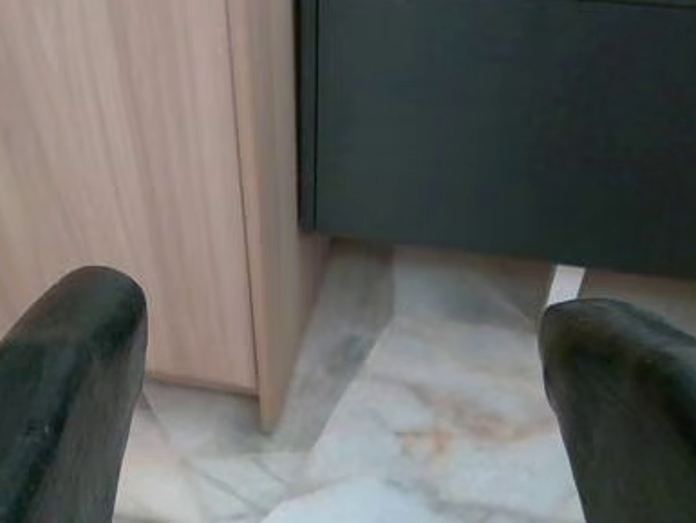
Can you measure the spot at [624, 344] to the spot at [196, 295]? Answer in mm.
I'd say 763 mm.

Estimate the distance that separates the spot at [132, 105] and the spot at [98, 513]. Answer in mm.
I get 634 mm.

Length of the straight line joining the spot at [31, 24] and the spot at [219, 143]? Answer in mm.
Just about 193 mm.

Depth estimate for the spot at [624, 344], please. Answer in mm.
About 86 mm from the camera.

What depth would a depth sensor at the camera report for the spot at [98, 513]? Answer in mm.
The spot at [98, 513] sits about 81 mm away.

